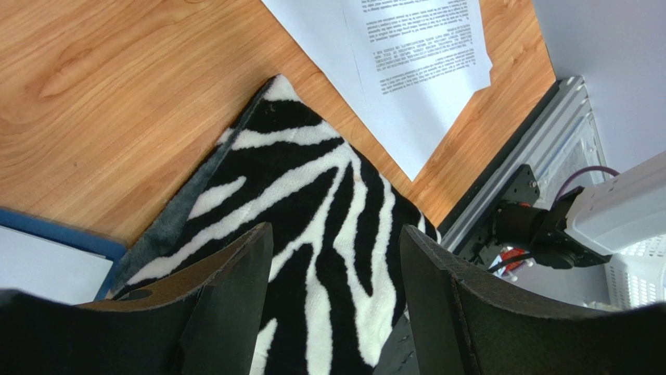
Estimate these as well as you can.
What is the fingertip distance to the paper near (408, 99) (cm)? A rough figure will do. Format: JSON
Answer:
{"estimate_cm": 29}
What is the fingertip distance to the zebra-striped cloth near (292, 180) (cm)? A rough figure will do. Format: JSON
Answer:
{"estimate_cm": 14}
